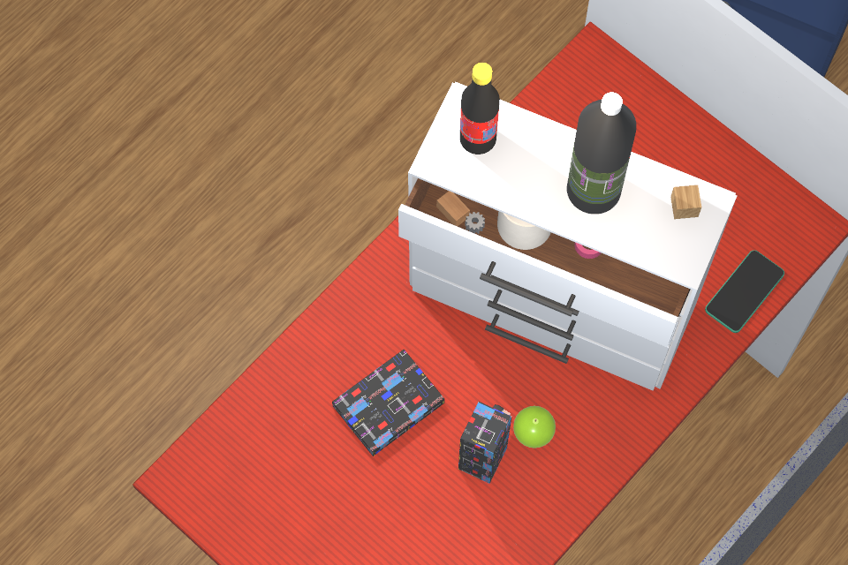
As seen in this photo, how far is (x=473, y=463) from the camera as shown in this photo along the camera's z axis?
3.335m

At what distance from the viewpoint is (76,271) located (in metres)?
4.498

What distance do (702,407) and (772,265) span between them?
2.907 ft

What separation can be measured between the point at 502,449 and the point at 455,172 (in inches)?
21.61

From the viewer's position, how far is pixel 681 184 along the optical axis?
3.075 metres

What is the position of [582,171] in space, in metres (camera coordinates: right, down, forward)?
(0.244, -0.170, 2.933)

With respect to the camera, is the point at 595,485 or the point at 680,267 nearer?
the point at 680,267

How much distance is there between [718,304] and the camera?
3523mm

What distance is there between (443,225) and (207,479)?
2.306 feet

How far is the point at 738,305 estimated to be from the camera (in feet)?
11.555

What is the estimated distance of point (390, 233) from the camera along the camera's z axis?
11.752 feet

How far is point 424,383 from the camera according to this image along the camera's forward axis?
344.4cm

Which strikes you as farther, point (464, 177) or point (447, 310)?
point (447, 310)

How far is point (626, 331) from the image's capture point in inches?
128.27

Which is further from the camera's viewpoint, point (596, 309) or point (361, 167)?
point (361, 167)

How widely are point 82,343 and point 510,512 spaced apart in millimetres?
1434

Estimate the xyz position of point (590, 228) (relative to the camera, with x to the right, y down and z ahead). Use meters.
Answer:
(0.266, -0.087, 3.046)
